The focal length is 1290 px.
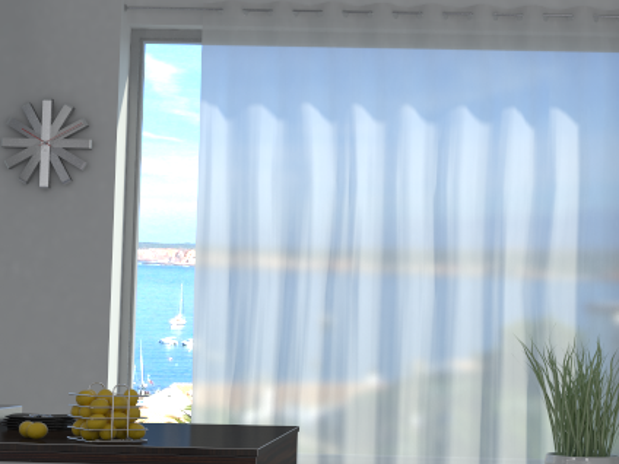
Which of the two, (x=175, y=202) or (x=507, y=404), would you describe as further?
(x=175, y=202)

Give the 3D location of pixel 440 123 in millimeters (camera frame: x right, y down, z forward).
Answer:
(733, -608, 7239)

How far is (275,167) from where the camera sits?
23.9 ft

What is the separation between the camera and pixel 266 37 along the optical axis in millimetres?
7407

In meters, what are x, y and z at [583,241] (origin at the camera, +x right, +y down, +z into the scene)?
(1.52, 0.05, 7.10)

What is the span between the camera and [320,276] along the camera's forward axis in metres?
7.20

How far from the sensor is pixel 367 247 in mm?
7222

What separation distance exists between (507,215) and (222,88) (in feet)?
5.75

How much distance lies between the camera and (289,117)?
732cm

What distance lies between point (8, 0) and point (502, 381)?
11.5 ft

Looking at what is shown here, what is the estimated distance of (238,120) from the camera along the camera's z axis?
7.35 meters

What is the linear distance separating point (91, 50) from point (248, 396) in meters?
2.13

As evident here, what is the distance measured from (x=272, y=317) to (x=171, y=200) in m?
0.94

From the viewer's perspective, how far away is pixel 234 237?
7.28m

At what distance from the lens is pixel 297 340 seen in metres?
7.23

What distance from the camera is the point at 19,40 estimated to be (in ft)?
24.4

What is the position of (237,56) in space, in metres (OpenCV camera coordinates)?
(-0.40, -0.99, 7.37)

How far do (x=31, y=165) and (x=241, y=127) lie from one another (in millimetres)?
1176

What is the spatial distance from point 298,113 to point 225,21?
663mm
